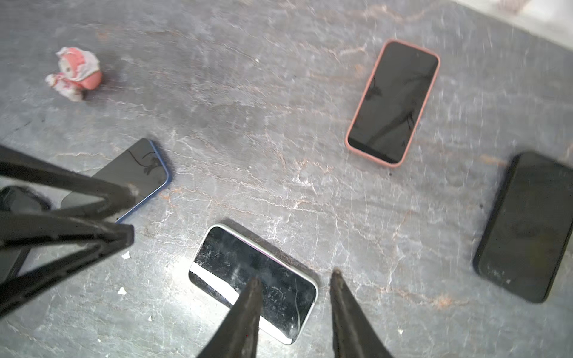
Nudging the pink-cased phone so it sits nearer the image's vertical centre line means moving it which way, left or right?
Left
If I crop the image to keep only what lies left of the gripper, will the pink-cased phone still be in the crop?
No
